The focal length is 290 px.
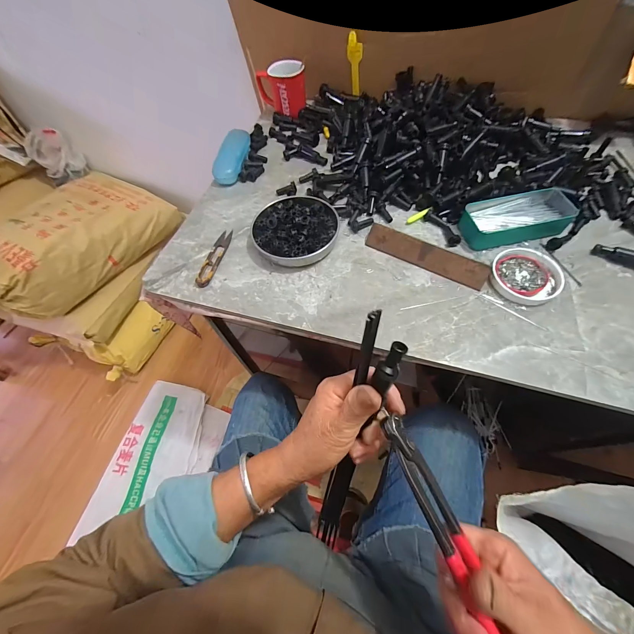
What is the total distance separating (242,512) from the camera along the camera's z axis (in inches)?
10.46

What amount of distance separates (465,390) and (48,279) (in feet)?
4.687

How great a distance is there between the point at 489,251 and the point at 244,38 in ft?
2.436

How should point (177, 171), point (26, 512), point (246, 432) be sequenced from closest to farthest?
point (246, 432)
point (26, 512)
point (177, 171)

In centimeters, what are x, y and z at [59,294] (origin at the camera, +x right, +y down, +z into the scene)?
(-82.6, -7.2, 94.2)

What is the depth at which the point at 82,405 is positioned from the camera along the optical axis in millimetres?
1206

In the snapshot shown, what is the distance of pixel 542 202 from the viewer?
18.92 inches

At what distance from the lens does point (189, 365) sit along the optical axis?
1271 mm

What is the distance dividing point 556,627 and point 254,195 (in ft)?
2.063

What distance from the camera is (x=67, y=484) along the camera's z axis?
1.108 m

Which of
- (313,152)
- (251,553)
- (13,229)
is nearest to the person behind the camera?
(251,553)

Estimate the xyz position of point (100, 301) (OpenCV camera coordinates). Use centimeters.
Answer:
(-78.2, -5.5, 106.1)

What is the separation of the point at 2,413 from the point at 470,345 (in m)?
1.832

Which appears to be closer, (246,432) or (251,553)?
(251,553)

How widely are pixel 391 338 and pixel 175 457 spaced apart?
1.017m

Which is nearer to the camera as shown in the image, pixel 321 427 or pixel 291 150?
pixel 321 427

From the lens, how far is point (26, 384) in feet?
4.293

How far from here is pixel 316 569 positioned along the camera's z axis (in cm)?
34.3

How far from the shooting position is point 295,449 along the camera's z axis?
0.854ft

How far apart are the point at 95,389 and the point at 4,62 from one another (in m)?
1.234

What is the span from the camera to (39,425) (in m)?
1.242

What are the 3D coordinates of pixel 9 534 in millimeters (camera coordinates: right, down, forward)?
(-1115, 789, 1065)
